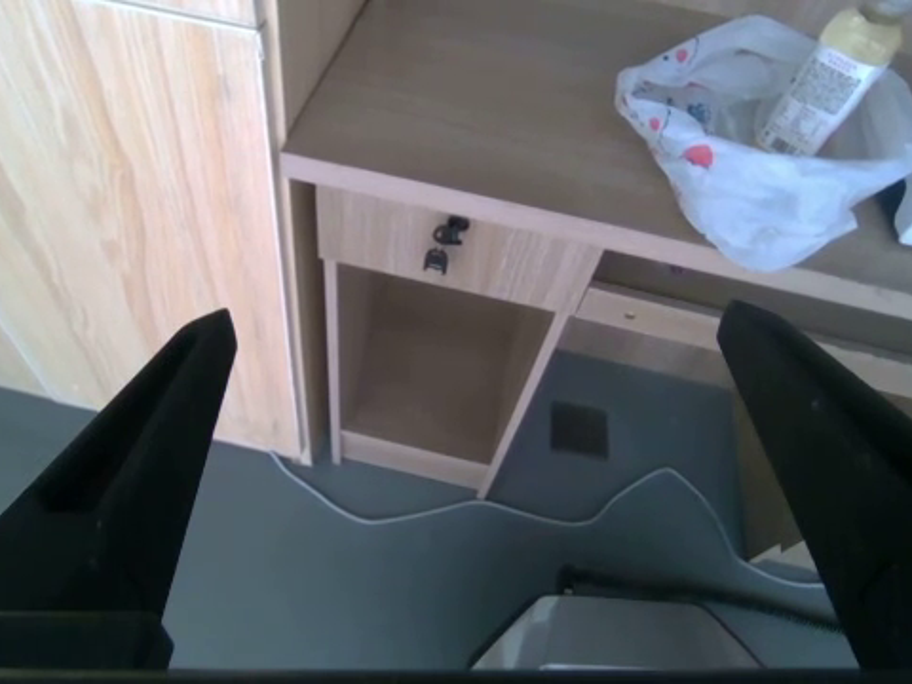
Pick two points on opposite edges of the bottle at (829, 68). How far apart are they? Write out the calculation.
Real size ≈ 6.2 cm
Opposite edges: (809, 55), (865, 91)
Size in the image = sqrt((865 - 809)^2 + (91 - 55)^2) = 67 px
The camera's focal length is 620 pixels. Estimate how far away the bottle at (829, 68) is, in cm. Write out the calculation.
Depth = focal length * real size / size in the image = 620 * 6.2 / 67 = 57.4 cm
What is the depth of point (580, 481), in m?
1.169
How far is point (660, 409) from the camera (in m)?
1.269
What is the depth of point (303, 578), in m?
1.029
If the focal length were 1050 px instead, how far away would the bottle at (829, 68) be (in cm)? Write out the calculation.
Depth = focal length * real size / size in the image = 1050 * 6.2 / 67 = 97.2 cm
